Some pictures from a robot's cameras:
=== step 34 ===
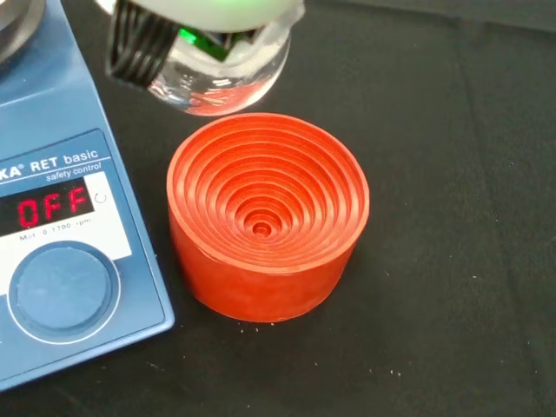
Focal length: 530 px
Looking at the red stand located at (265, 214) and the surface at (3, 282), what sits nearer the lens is the surface at (3, 282).
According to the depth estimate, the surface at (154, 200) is 29.0 centimeters from the camera.
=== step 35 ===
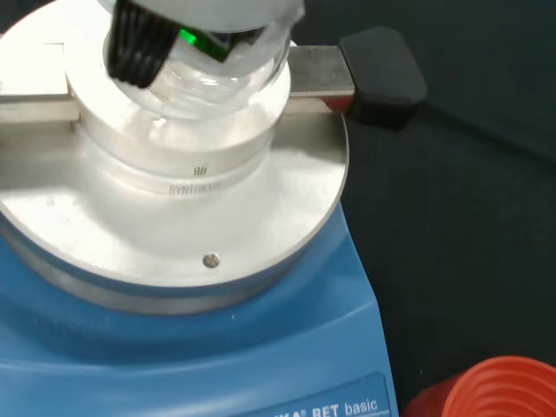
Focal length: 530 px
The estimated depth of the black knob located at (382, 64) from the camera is 21.5 centimeters.
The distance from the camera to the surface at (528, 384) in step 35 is 25.2 centimeters.
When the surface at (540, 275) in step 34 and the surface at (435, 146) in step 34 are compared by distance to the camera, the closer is the surface at (540, 275) in step 34.
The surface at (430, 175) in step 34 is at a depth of 32.9 centimeters.
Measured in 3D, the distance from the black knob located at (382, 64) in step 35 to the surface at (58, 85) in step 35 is 12.2 centimeters.
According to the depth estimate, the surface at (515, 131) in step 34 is 36.4 centimeters from the camera.
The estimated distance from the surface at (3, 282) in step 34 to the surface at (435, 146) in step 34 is 25.8 centimeters.
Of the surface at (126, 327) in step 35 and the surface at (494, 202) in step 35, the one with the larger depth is the surface at (494, 202) in step 35.
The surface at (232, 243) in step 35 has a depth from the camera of 18.8 centimeters.
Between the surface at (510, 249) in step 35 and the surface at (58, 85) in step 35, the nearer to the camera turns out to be the surface at (58, 85) in step 35.
